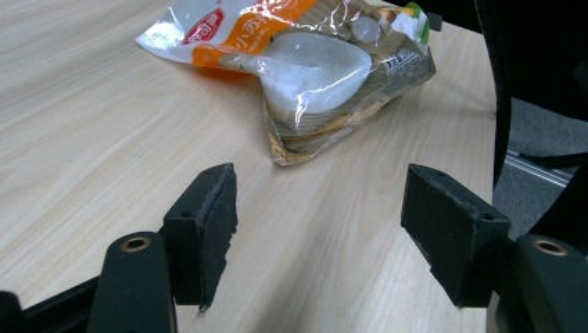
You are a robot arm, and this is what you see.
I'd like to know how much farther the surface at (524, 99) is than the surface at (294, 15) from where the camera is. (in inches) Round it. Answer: Looks like 39 inches.
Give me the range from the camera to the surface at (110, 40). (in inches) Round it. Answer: It's roughly 10 inches from the lens.
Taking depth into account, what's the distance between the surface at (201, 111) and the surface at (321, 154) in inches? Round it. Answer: Close to 4 inches.
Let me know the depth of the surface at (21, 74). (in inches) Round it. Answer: It's 9 inches away.
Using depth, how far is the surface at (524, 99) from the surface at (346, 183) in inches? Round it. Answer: roughly 56 inches
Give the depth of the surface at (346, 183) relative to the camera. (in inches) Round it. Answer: The surface at (346, 183) sits about 8 inches away.
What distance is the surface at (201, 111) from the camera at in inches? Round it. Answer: I'd estimate 9 inches.
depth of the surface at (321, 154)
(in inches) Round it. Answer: Approximately 8 inches.
